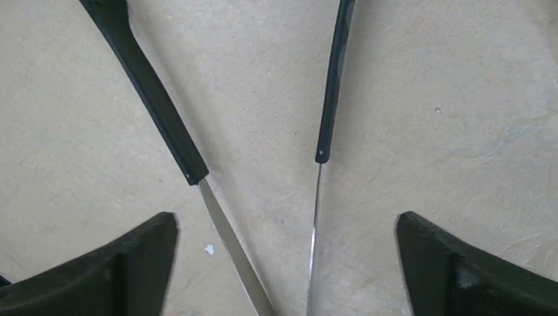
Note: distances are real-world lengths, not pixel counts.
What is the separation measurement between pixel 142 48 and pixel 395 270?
174mm

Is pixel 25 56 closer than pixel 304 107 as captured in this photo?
No

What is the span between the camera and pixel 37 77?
23.0 cm

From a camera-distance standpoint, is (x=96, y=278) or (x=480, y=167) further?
(x=480, y=167)

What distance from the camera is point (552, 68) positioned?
18.3 cm

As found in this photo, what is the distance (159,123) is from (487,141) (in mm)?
159

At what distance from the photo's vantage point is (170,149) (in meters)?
0.21

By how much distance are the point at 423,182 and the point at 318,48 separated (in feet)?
0.27

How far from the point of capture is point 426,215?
204mm

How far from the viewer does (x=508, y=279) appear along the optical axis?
0.08 metres

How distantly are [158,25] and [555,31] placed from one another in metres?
0.19

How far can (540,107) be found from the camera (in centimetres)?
18.7

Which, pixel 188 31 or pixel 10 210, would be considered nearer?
pixel 188 31

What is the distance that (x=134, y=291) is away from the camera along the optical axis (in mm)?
109

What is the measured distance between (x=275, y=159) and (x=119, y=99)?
9.0cm

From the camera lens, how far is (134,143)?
22.6 cm

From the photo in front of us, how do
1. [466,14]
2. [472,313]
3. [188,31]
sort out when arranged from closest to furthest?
[472,313], [466,14], [188,31]

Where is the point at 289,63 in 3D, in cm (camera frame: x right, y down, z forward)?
(0.5, -4.6, 20.4)

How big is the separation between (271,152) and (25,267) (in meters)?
0.17

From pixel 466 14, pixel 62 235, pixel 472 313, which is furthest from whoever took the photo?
pixel 62 235

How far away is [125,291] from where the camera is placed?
103mm

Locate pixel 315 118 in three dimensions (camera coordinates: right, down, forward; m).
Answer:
(0.018, -0.020, 0.206)

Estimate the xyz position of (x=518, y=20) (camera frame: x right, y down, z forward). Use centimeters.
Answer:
(10.7, -6.1, 18.3)
